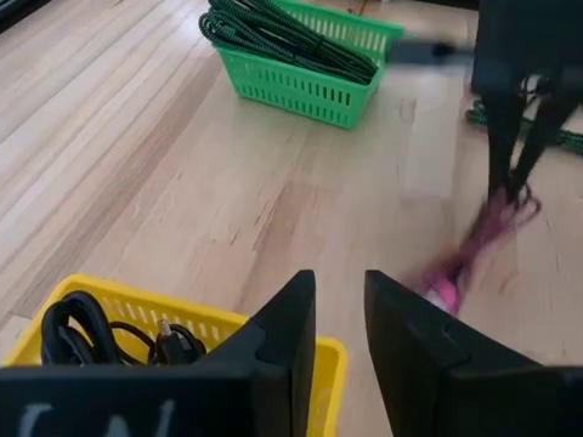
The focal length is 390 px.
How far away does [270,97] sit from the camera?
0.38m

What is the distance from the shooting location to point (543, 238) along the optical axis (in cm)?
29.4

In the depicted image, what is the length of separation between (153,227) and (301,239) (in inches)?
4.41

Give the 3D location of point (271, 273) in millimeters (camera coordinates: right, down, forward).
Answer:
(-14, 39, 276)

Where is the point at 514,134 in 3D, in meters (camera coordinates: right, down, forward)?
(0.136, -0.051, 0.233)

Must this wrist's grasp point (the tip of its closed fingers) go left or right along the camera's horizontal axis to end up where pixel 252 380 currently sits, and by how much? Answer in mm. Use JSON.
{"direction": "left", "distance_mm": 18}

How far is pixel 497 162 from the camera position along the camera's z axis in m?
0.24

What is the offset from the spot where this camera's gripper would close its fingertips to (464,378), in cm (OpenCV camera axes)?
(0.9, 0.2, -5.7)

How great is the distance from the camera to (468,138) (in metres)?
0.36

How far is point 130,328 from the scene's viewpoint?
0.21 meters

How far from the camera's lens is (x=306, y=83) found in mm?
343

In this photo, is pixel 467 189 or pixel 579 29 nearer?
pixel 579 29

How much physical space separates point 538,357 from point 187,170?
0.29 m

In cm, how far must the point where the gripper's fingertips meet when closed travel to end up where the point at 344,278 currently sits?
16.8

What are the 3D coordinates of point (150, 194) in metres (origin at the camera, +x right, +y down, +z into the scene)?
(-0.113, -0.019, 0.319)

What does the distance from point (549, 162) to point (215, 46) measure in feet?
1.04

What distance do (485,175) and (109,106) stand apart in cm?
35.6

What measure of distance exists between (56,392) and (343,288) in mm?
243

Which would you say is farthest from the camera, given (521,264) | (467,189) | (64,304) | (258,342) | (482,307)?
(467,189)

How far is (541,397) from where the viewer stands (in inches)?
1.44

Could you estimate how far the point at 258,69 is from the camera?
35.0 cm

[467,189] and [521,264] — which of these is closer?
[521,264]

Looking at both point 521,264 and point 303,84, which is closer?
point 521,264

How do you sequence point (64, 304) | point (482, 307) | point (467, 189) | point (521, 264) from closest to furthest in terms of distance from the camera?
point (64, 304) < point (482, 307) < point (521, 264) < point (467, 189)

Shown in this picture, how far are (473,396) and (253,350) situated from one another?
0.03 metres

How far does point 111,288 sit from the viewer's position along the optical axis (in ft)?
0.67

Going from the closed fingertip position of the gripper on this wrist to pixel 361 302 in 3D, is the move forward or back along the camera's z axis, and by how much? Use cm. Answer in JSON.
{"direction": "forward", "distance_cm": 15.3}
